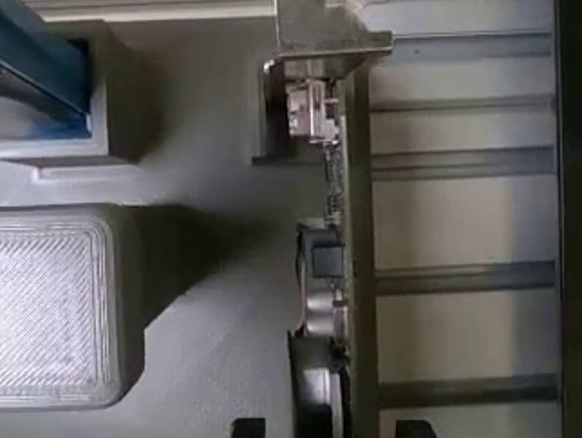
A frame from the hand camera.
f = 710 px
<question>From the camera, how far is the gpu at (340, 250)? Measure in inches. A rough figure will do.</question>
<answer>About 7in</answer>
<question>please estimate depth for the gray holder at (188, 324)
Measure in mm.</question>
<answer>About 236mm</answer>
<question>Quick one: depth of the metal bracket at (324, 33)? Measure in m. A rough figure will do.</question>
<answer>About 0.12m</answer>
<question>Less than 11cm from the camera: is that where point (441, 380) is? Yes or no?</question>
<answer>No</answer>
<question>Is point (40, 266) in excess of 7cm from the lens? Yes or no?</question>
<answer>Yes</answer>
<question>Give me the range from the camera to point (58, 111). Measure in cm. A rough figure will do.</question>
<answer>About 19cm</answer>
